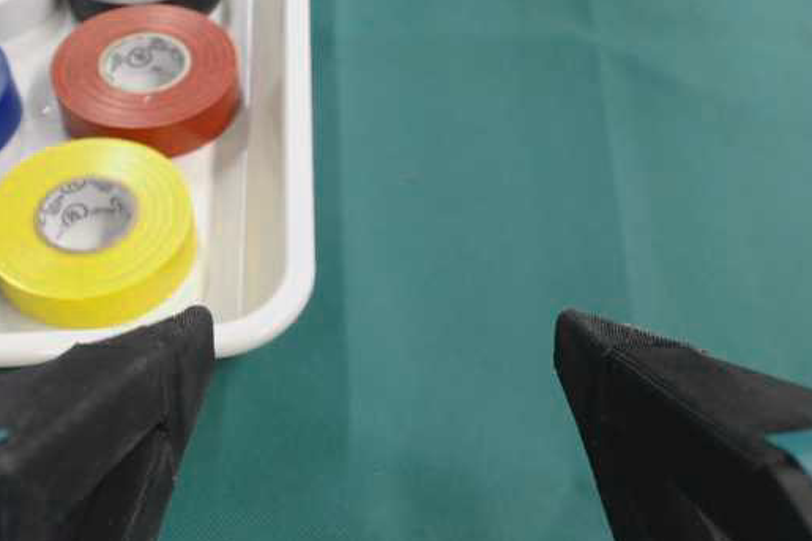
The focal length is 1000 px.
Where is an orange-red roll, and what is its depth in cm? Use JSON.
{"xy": [144, 73], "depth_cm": 42.9}
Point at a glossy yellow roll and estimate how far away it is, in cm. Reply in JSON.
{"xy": [87, 226], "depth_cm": 37.9}
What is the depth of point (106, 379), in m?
0.124
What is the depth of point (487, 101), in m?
0.425
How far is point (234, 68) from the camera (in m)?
0.407
